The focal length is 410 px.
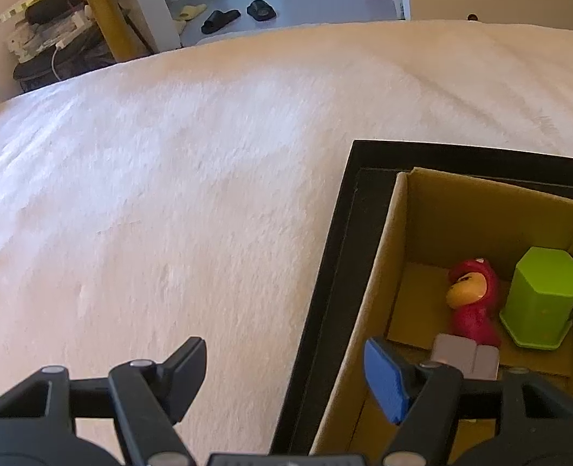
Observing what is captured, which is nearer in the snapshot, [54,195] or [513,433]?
[513,433]

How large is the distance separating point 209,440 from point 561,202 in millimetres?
278

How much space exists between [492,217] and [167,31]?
6.308ft

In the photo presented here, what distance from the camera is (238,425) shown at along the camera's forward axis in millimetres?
258

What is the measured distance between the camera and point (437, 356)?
0.21 m

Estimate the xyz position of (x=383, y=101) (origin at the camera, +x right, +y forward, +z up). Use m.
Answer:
(0.118, 0.465, 0.161)

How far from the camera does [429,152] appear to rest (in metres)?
0.34

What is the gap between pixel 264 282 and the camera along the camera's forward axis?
328mm

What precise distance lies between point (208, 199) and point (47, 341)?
22.3cm

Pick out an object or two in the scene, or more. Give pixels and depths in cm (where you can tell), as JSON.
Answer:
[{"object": "bed", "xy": [183, 186], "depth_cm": 43.7}, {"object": "red figurine", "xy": [473, 300], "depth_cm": 23.7}, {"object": "green hexagonal container", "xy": [544, 300], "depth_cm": 20.4}, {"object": "cardboard box", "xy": [400, 267]}, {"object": "grey block", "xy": [465, 357], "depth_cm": 21.2}]

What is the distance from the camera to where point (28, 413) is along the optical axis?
7.3 cm

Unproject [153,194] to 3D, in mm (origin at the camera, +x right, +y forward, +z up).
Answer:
(-151, 442, 45)

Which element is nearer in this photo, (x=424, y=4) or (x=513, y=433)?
(x=513, y=433)

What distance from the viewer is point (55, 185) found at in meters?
0.52

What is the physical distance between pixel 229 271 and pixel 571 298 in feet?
0.87

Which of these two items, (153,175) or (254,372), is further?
(153,175)

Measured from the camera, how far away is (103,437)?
269 millimetres

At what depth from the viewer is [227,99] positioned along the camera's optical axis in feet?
1.78
